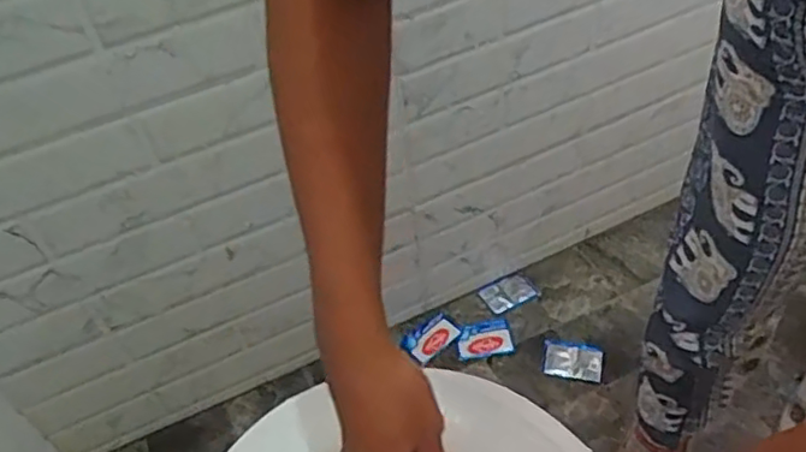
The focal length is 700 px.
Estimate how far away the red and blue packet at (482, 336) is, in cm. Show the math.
Opposite edges: (456, 346), (511, 335)
Real size ≈ 9.2 cm
Size in pixels = √((511 − 456)² + (346 − 335)²) = 56 px
Distance from the camera = focal length × real size / size in pixels = 700 × 9.2 / 56 = 115.0 cm
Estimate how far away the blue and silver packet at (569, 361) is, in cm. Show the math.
Opposite edges: (543, 356), (602, 365)
Real size ≈ 9.5 cm
Size in pixels = √((602 − 543)² + (365 − 356)²) = 60 px
Distance from the camera = focal length × real size / size in pixels = 700 × 9.5 / 60 = 110.8 cm
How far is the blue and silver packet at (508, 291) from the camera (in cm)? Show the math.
Opposite edges: (484, 303), (530, 281)
Real size ≈ 8.8 cm
Size in pixels = √((530 − 484)² + (303 − 281)²) = 51 px
Distance from the camera = focal length × real size / size in pixels = 700 × 8.8 / 51 = 120.8 cm
